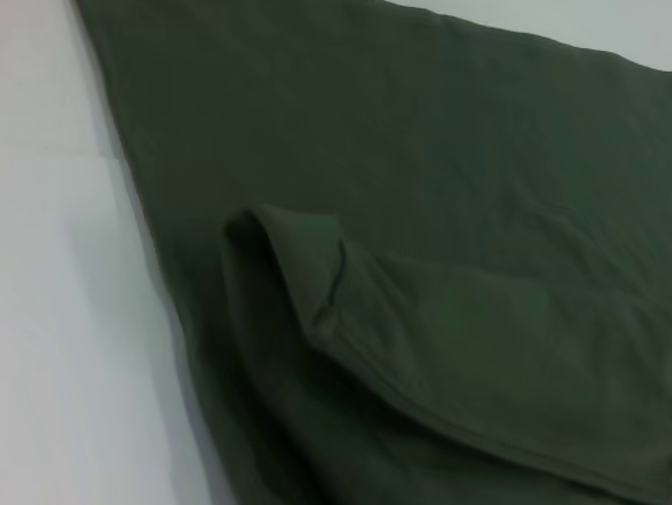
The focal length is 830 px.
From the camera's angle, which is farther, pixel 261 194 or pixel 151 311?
pixel 261 194

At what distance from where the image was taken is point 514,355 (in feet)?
1.04

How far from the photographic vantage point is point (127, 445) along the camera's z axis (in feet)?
0.75

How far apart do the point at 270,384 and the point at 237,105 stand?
0.500 ft

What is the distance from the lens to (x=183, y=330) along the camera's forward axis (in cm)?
26.5

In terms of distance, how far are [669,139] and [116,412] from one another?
1.436 ft

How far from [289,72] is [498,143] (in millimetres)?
119

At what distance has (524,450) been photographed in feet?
0.94

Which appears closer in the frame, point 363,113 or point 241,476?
point 241,476

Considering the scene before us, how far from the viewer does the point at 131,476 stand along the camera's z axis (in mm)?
224

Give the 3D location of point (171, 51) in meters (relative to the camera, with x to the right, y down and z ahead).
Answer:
(-0.072, -0.088, 0.368)

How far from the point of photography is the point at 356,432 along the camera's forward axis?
0.25 meters

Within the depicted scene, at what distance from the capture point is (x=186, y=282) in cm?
27.8

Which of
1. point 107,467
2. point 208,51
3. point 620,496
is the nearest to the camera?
point 107,467

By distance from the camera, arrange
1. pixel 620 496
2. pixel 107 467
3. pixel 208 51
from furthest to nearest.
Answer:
pixel 208 51 > pixel 620 496 > pixel 107 467

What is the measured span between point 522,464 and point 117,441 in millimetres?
134

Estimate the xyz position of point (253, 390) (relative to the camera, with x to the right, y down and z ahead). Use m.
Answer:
(-0.026, 0.043, 0.258)

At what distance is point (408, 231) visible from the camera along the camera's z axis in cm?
35.6

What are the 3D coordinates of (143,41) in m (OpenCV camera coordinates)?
(-0.083, -0.091, 0.364)

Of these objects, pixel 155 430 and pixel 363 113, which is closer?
pixel 155 430

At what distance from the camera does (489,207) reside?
0.40 m

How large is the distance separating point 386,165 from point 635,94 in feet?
0.90

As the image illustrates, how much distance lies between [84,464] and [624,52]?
21.03 inches
